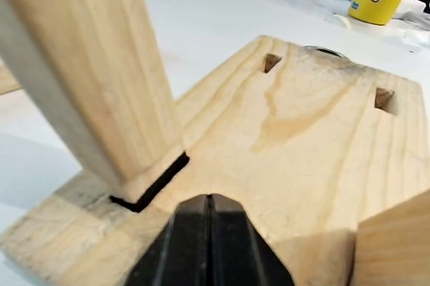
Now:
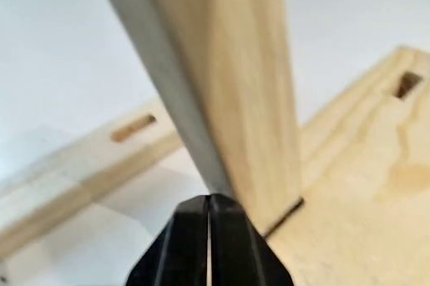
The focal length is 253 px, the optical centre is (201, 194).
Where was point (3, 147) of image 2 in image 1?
out of view
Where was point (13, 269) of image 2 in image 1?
out of view
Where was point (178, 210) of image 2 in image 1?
on the gripper
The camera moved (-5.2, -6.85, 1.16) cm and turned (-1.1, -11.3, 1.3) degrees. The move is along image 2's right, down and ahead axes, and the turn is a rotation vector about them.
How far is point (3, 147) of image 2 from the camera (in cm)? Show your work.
Match in image 1: out of view, so can't triangulate
Depth ≈ 19.5 cm
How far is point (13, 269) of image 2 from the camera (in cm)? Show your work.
Match in image 1: out of view, so can't triangulate
Depth ≈ 13.5 cm
